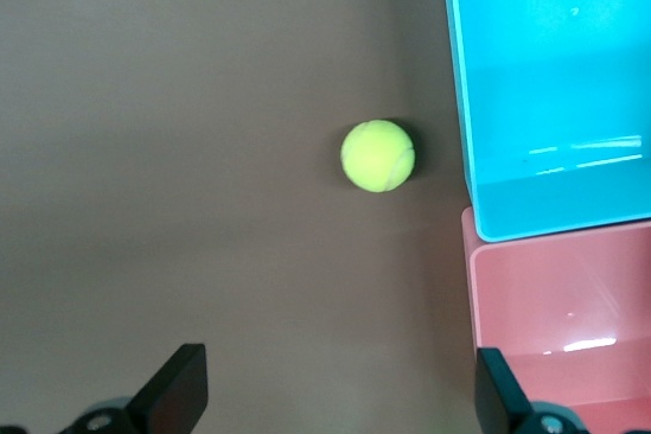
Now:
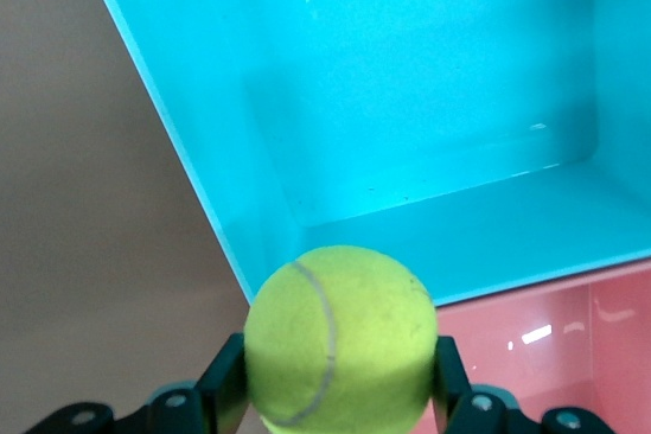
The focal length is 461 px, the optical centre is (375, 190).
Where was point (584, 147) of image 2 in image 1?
out of view
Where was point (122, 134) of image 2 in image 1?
[374, 101]
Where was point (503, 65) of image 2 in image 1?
[628, 82]
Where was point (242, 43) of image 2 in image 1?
[465, 50]
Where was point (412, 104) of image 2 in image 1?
[564, 103]
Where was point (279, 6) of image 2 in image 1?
[493, 30]
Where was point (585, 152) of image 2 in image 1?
out of view
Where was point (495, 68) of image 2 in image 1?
[623, 84]
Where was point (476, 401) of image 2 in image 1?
on the gripper
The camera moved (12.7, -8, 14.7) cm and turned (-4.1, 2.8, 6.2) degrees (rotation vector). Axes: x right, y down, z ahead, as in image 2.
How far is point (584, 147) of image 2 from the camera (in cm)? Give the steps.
Same point in image 1: out of view, so can't triangulate
Depth ≈ 32.2 cm
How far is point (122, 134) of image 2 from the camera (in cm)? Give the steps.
Same point in image 1: (374, 101)
Lens distortion: small
Without the rotation = (374, 101) rotated by (4.1, -2.8, -6.2) degrees = (340, 68)
Shift in x = 340 - 122 = 218 px
Pixels from centre = 340 - 375 = -35 px
Depth = (focal length * move right - pixels from centre * move ahead) / shift = (461 * 12.7 - (-35) * 14.7) / 218 = (5854.7 - (-514.5)) / 218 = 6369.2 / 218 = 29.2 cm
